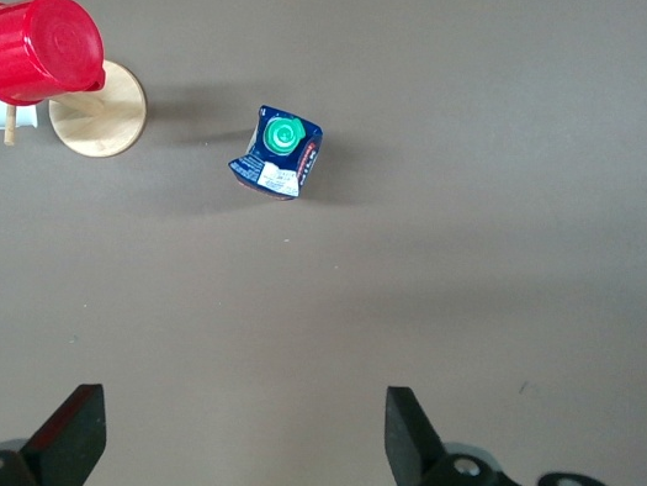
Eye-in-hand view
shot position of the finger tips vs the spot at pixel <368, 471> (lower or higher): higher
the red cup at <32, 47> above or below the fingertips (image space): above
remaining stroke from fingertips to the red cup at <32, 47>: 186 mm
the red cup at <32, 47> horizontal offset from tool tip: left 161 mm
